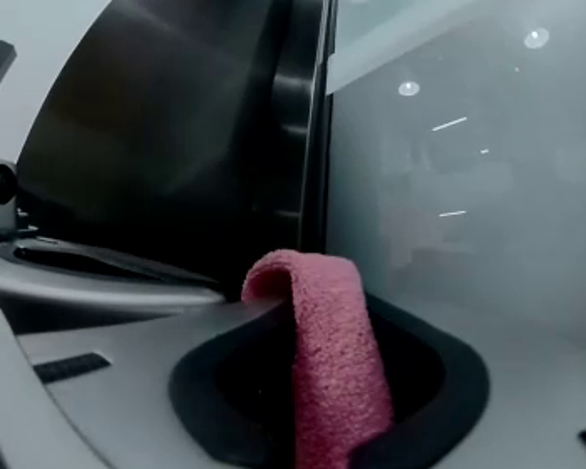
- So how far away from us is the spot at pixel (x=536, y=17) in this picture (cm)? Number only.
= 6.9
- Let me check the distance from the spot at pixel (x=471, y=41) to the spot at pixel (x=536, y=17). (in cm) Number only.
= 4.6
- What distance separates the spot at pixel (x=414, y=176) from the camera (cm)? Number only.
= 14.4
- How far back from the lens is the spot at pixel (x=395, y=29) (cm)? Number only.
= 15.6
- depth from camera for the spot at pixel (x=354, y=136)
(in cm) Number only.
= 18.8
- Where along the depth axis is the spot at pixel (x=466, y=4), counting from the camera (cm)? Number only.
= 10.4
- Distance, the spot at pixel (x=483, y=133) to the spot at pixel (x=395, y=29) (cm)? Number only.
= 13.2
